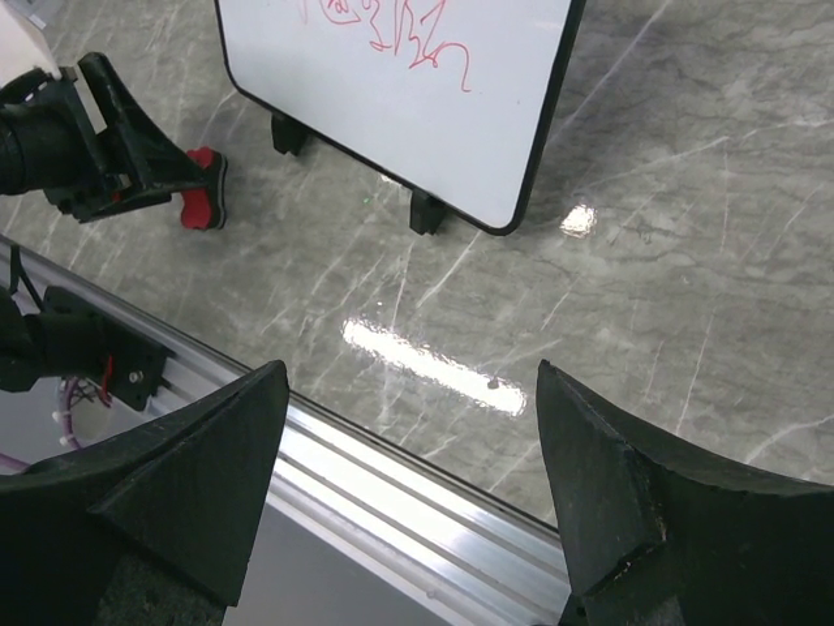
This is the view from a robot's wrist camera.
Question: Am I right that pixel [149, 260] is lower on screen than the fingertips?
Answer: No.

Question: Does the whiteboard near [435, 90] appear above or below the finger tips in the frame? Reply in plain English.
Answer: The whiteboard near [435, 90] appears above the finger tips in the frame.

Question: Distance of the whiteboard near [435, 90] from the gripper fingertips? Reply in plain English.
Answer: The whiteboard near [435, 90] is located 0.215 meters from the end effector's fingertips.

